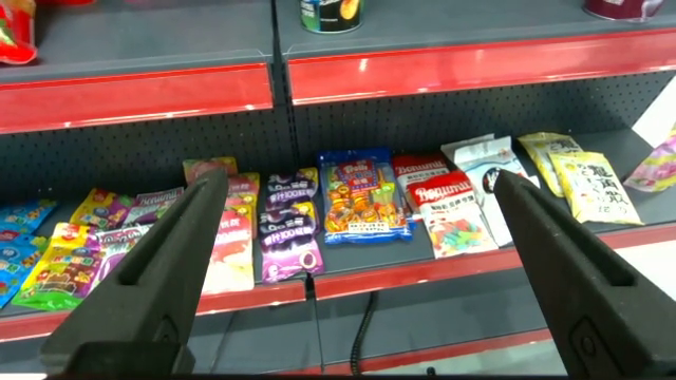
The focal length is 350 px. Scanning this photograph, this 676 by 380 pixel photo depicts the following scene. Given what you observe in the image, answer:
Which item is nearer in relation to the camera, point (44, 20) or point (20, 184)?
point (44, 20)

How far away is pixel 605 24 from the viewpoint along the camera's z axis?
332 millimetres

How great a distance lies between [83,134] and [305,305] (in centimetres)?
67.2

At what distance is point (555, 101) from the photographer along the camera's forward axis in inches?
31.37

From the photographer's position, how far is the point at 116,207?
0.708 meters

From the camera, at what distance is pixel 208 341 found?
0.904m

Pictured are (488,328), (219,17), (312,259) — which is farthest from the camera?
(488,328)

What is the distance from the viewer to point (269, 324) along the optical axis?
940 mm

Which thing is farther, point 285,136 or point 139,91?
point 285,136

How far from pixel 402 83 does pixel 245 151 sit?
506 mm

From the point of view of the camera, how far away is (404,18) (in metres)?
0.349

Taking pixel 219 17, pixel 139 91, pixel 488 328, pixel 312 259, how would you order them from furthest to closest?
pixel 488 328 → pixel 312 259 → pixel 219 17 → pixel 139 91

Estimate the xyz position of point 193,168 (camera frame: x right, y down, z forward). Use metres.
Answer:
(-0.330, -0.071, 0.751)

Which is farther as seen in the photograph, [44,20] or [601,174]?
[601,174]

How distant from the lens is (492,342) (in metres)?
0.966

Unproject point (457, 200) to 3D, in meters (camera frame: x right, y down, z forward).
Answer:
(0.230, 0.000, 0.681)

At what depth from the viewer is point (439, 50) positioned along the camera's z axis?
1.018ft

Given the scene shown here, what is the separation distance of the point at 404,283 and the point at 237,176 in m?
0.422

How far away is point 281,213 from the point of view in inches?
27.23

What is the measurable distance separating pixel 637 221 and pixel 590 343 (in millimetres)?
819

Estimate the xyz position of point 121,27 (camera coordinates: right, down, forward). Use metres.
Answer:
(-0.233, -0.182, 0.352)

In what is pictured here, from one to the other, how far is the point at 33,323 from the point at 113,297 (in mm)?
729

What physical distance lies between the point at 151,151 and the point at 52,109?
1.438ft
